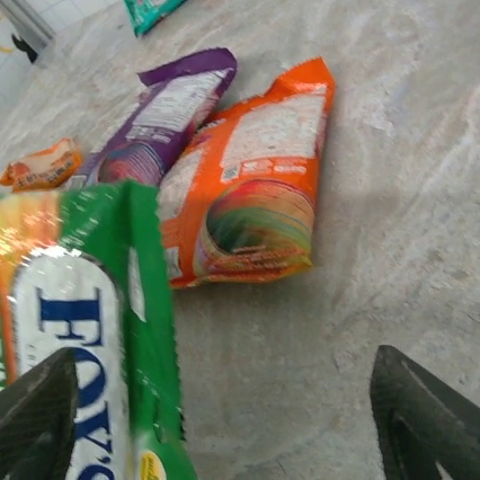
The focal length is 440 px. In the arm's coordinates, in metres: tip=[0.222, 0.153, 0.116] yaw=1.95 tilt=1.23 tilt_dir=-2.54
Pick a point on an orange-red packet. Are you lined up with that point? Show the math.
Orange-red packet: at (45, 169)
Where the gripper would land if it went straight down: (380, 463)
Error right in the image ≈ -0.272 m
Error up in the image ≈ 0.295 m
Image right, in the arm's axes = (cos(yaw), sin(yaw)) = (cos(1.95), sin(1.95)) = (-0.370, 0.929)
Image up, in the arm's axes = (-sin(yaw), cos(yaw)) = (-0.929, -0.370)
Move = error right * image right + error up * image up = -0.272 * (-0.370, 0.929) + 0.295 * (-0.929, -0.370) = (-0.173, -0.362) m
New position = tip + move = (0.222, 0.153) + (-0.173, -0.362) = (0.049, -0.209) m
Length of the move = sqrt((-0.173)^2 + (-0.362)^2) = 0.401 m
Lined up (within 0.02 m)? 0.401 >= 0.02, so no
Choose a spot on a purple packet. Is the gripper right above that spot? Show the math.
Purple packet: at (185, 88)
Where the gripper would land if it went straight down: (380, 463)
Error right in the image ≈ -0.082 m
Error up in the image ≈ 0.270 m
Image right, in the arm's axes = (cos(yaw), sin(yaw)) = (cos(1.95), sin(1.95)) = (-0.370, 0.929)
Image up, in the arm's axes = (-sin(yaw), cos(yaw)) = (-0.929, -0.370)
Move = error right * image right + error up * image up = -0.082 * (-0.370, 0.929) + 0.270 * (-0.929, -0.370) = (-0.220, -0.176) m
New position = tip + move = (0.222, 0.153) + (-0.220, -0.176) = (0.002, -0.023) m
Length of the move = sqrt((-0.220)^2 + (-0.176)^2) = 0.282 m
Lined up (within 0.02 m)? 0.282 >= 0.02, so no
